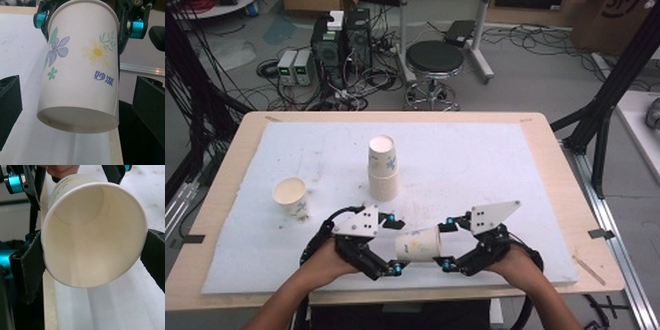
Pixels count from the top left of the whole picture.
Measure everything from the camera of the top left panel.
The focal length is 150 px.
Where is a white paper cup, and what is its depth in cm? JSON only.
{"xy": [80, 69], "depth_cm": 7.8}
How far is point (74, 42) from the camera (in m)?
0.09
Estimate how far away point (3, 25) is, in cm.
39.4
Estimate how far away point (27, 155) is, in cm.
17.0
